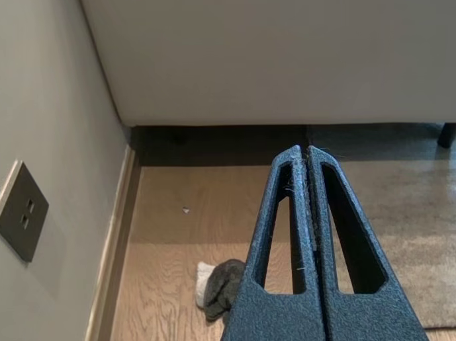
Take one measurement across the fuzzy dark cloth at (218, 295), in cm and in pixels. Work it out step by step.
Real size ≈ 11.5 cm
Edge pixels: (211, 320), (231, 259)
Apparent size = √((231 − 211)² + (320 − 259)²) = 64 px
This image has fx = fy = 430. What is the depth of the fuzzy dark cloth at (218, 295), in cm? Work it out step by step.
Distance from the camera = focal length × real size ÷ apparent size = 430 × 11.5 ÷ 64 = 77.3 cm
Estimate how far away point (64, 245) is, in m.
0.608
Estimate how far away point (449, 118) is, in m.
0.903
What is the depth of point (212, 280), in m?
0.775
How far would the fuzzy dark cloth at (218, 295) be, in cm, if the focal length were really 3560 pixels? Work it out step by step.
Distance from the camera = focal length × real size ÷ apparent size = 3560 × 11.5 ÷ 64 = 639.7 cm
